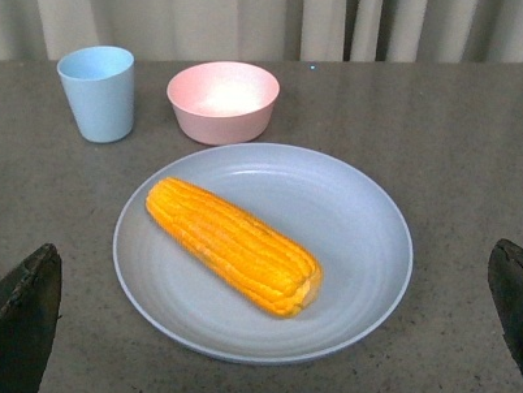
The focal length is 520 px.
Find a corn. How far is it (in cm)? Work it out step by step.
Pixel: (246, 251)
Opposite edges: (214, 270), (251, 215)
Span in the image = √((251 - 214)² + (270 - 215)²) = 66 px
True span ≈ 4.8 cm
Depth = focal length · true span / span in the image = 520 · 4.8 / 66 = 37.8 cm
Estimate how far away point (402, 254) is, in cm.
38.8
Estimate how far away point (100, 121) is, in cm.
54.1
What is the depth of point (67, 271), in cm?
40.7
